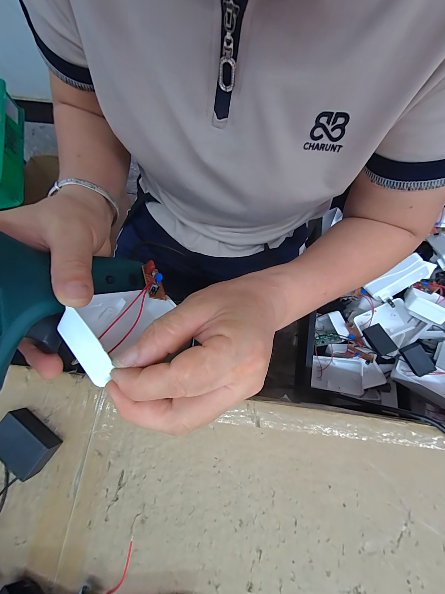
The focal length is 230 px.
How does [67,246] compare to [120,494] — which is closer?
[67,246]

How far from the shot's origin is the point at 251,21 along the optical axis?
13.5 cm

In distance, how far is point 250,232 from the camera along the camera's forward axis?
1.019ft

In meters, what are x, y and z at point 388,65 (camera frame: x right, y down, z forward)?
(0.098, -0.136, 0.135)

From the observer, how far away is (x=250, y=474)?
193 millimetres

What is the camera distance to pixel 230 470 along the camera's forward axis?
194 mm

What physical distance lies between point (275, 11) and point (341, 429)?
0.975ft

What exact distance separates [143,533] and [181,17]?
36.6 cm

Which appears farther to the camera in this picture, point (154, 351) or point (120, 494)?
point (120, 494)

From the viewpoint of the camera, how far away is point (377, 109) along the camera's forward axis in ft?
0.500

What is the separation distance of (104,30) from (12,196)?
0.754 m

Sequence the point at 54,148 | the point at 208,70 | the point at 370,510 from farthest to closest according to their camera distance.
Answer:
the point at 54,148, the point at 370,510, the point at 208,70

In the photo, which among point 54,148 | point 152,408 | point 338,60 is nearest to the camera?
point 152,408

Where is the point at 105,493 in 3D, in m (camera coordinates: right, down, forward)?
(-0.097, 0.162, 0.189)

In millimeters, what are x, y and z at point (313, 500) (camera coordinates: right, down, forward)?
(75, 167, 188)

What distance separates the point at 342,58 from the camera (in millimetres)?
136

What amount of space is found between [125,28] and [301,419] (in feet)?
1.055

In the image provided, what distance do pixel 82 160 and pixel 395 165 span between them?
281 mm

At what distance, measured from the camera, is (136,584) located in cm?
17.3

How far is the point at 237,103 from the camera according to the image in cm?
17.3

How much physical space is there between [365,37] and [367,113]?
0.039 meters

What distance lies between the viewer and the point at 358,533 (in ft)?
0.601

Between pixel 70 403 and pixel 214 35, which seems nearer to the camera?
pixel 214 35
